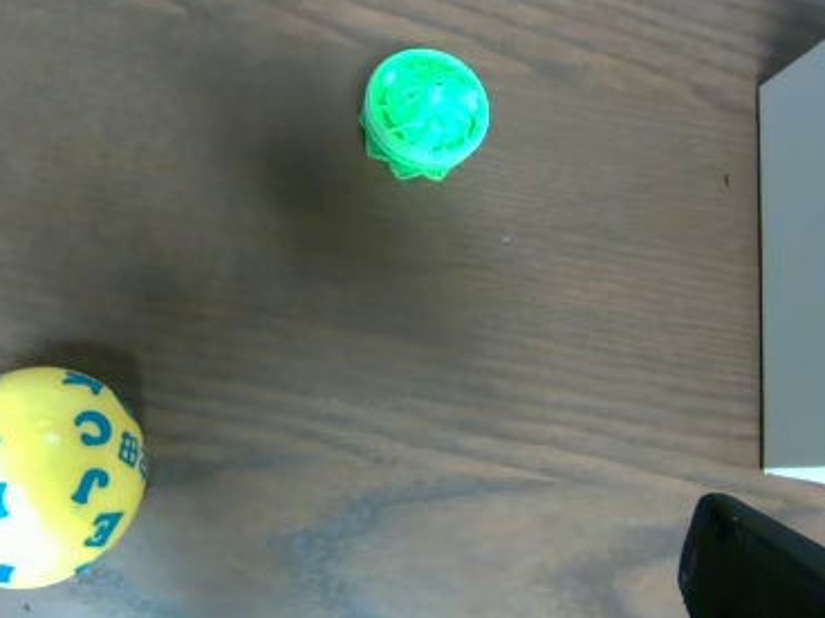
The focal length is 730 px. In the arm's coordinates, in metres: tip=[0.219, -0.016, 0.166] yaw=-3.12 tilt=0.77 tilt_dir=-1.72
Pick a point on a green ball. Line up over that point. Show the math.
Green ball: at (422, 110)
Going straight down, the gripper lands at: (237, 513)
Offset right in the image ≈ 0.064 m
Offset up in the image ≈ 0.155 m
Image right, in the arm's axes = (cos(yaw), sin(yaw)) = (cos(-3.12), sin(-3.12)) = (-1.000, -0.022)
Image up, in the arm's axes = (-sin(yaw), cos(yaw)) = (0.022, -1.000)
Move = offset right × image right + offset up × image up = 0.064 × (-1.000, -0.022) + 0.155 × (0.022, -1.000) = (-0.061, -0.156) m
Goal = tip + move = (0.219, -0.016) + (-0.061, -0.156) = (0.158, -0.172) m
Length of the move = √((-0.061)² + (-0.156)²) = 0.168 m
Lined up before moving (within 0.02 m)? 0.168 ≥ 0.02, so no
